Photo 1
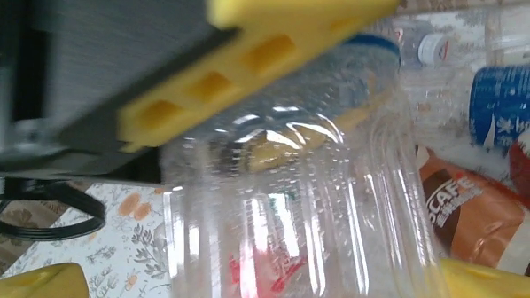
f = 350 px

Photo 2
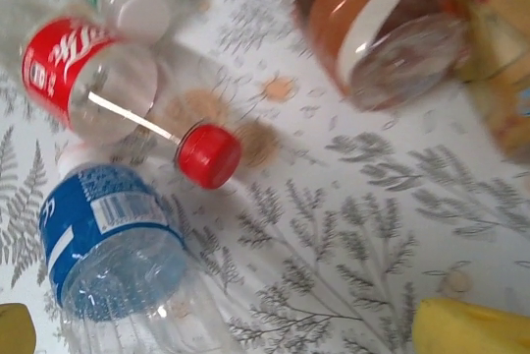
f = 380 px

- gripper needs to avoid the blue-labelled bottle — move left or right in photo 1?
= left
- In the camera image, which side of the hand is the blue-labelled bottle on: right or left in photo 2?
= left
